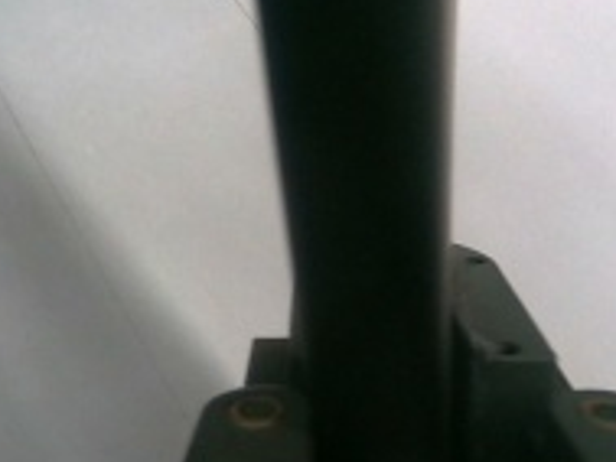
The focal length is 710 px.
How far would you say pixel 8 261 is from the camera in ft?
0.62

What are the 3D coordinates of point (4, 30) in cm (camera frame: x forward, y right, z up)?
(23.5, -9.8, 6.5)

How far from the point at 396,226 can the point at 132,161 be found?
16.8 cm

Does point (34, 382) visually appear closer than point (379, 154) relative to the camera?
No

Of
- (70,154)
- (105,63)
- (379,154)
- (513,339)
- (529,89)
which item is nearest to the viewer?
(379,154)

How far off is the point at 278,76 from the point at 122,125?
17.6 cm

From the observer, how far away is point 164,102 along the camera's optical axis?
0.766 feet

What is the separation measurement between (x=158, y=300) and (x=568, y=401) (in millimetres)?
137

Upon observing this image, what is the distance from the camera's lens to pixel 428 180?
6.2cm

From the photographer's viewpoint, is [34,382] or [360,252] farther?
[34,382]

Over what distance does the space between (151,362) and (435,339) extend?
12.9 cm

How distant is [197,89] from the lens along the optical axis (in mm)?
240

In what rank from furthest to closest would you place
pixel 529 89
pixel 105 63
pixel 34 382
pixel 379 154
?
pixel 529 89 > pixel 105 63 > pixel 34 382 > pixel 379 154

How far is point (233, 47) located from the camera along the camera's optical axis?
25.5 centimetres

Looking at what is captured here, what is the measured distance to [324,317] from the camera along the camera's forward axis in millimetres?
68

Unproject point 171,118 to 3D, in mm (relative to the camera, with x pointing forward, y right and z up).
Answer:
(230, -44, 36)

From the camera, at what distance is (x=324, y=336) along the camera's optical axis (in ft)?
0.23

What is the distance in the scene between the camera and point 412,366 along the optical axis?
69 mm

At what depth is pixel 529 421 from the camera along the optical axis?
0.253 feet

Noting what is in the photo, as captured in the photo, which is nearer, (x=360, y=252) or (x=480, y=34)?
(x=360, y=252)

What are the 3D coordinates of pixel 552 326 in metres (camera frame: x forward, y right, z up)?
(0.218, 0.077, -0.030)
